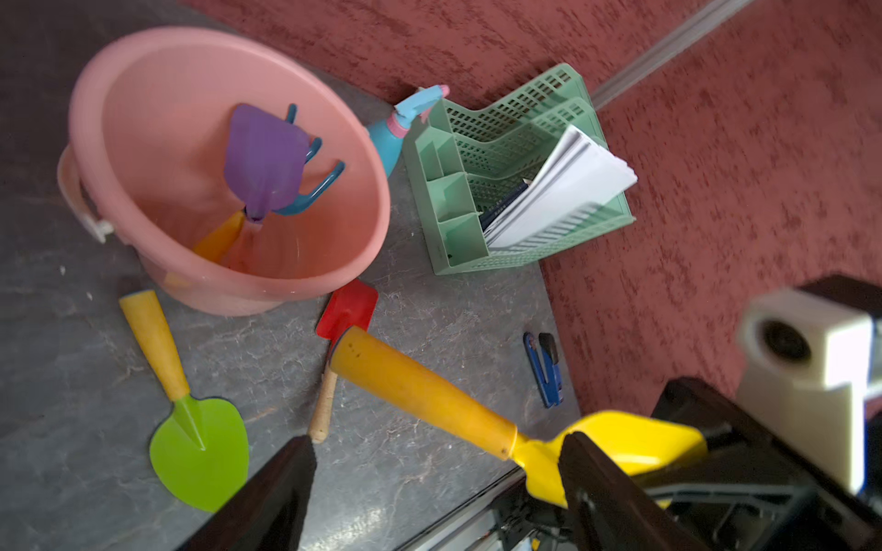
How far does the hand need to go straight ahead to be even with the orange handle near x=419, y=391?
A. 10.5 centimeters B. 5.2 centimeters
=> B.
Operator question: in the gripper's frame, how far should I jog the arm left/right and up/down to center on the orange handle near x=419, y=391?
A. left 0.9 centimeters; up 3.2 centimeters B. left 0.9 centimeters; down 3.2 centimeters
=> B.
